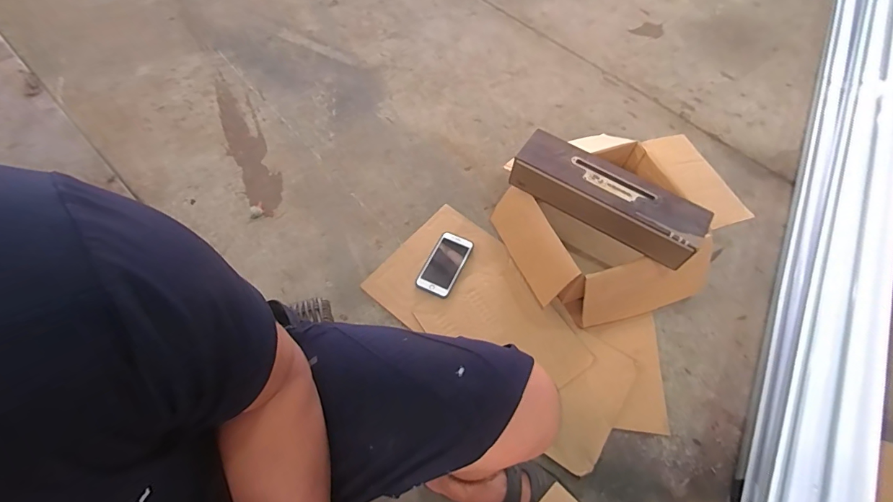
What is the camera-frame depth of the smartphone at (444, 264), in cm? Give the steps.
Edge pixels: (460, 236), (429, 292)
True size across the line of sight ≈ 14.2 cm
Apparent size = √((460 - 429)² + (292 - 236)²) = 64 px
Focal length ≈ 420 px
Depth = focal length × true size / apparent size = 420 × 14.2 / 64 = 93.2 cm
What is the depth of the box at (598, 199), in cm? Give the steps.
Edge pixels: (515, 157), (700, 245)
True size across the line of sight ≈ 40.4 cm
Apparent size = √((700 - 515)² + (245 - 157)²) = 205 px
Depth = focal length × true size / apparent size = 420 × 40.4 / 205 = 82.8 cm
